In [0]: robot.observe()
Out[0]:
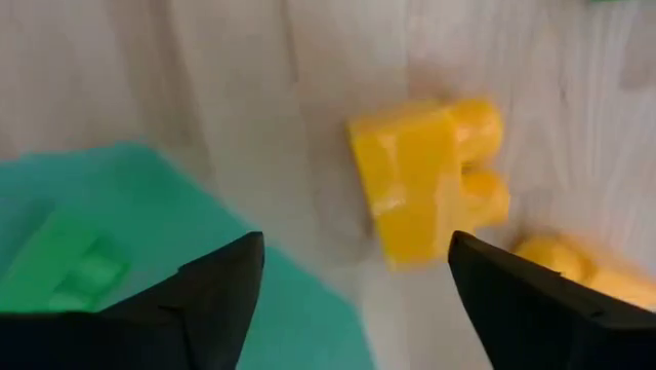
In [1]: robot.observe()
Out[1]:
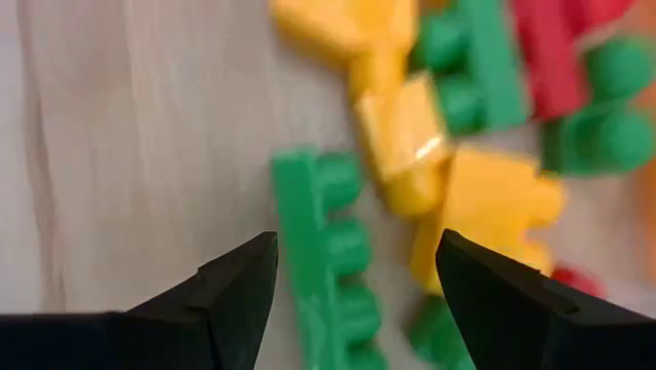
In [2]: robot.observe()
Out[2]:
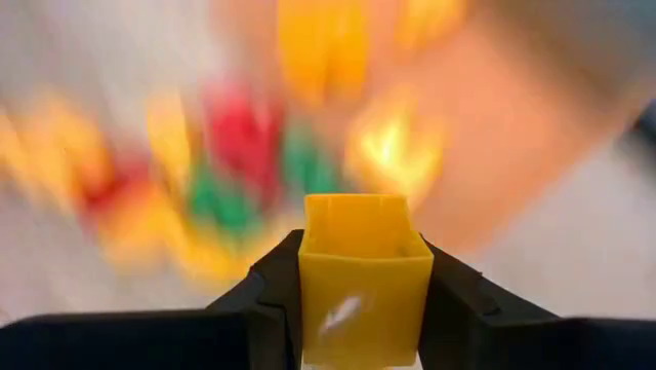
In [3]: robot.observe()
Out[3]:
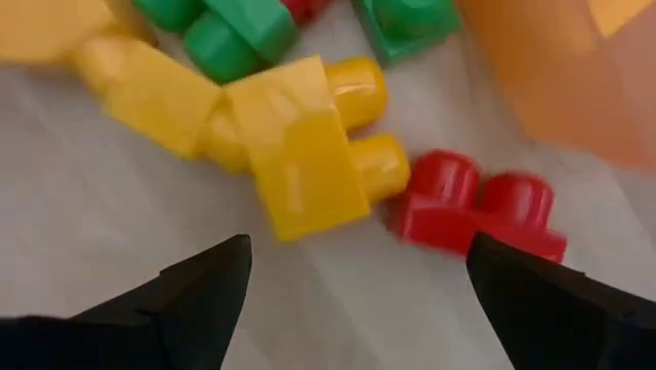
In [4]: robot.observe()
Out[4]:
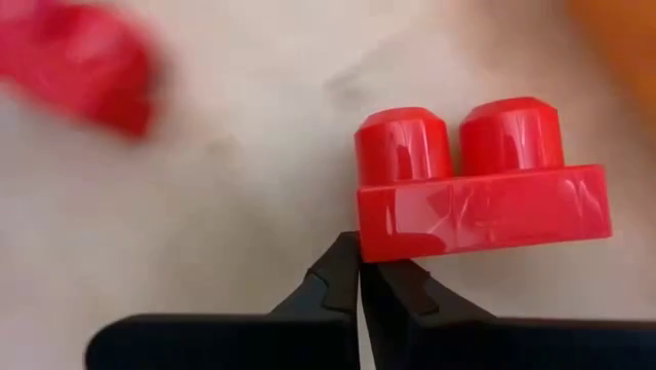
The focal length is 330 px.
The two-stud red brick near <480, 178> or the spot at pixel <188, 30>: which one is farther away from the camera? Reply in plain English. Out of the two-stud red brick near <480, 178> and the spot at pixel <188, 30>, the one further from the camera is the spot at pixel <188, 30>.
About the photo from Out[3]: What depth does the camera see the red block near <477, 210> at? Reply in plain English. Measured from the camera, the red block near <477, 210> is 14.6 cm away.
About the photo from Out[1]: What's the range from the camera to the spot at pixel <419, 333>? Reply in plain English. The camera sees the spot at pixel <419, 333> at a depth of 18.2 cm.
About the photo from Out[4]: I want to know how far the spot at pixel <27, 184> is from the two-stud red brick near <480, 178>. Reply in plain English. The estimated distance from the two-stud red brick near <480, 178> to the spot at pixel <27, 184> is 18.4 cm.
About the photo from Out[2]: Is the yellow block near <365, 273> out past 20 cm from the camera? Nope.
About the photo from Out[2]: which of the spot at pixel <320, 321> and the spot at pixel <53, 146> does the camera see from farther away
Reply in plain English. Seen from the camera, of the spot at pixel <320, 321> and the spot at pixel <53, 146> the further one is the spot at pixel <53, 146>.
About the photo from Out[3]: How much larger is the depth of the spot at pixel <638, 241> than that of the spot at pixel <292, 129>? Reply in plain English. The difference in camera distance, the spot at pixel <638, 241> minus the spot at pixel <292, 129>, is 3.2 cm.
